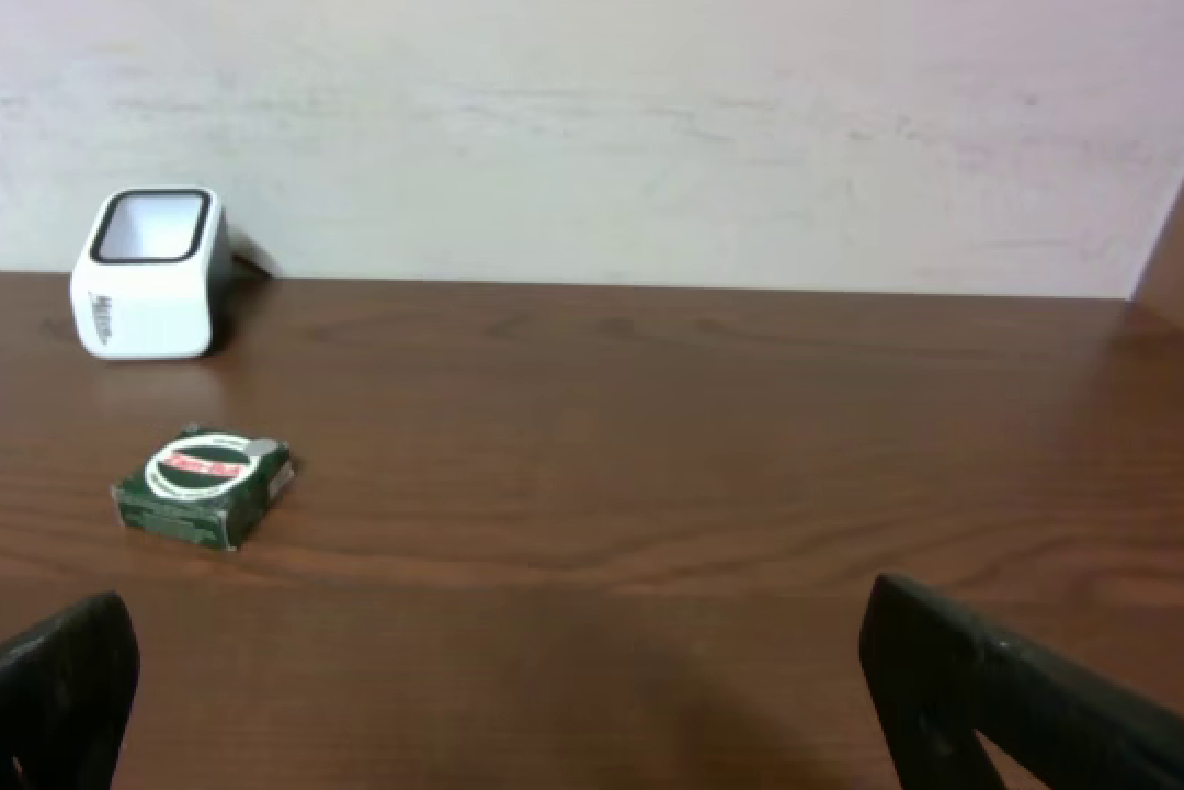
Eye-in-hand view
> How wide is the small green box, for grasping purposes?
[A] 31 millimeters
[B] 67 millimeters
[C] 146 millimeters
[B] 67 millimeters
> how far away is the small green box from the camera in this shot
[A] 519 millimeters
[B] 331 millimeters
[C] 211 millimeters
[B] 331 millimeters
